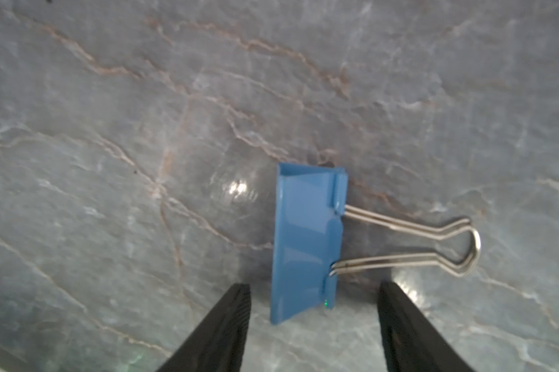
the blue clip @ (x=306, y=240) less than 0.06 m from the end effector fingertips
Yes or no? yes
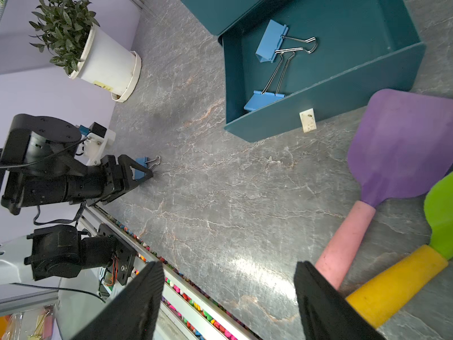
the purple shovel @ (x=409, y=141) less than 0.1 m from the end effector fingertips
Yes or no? no
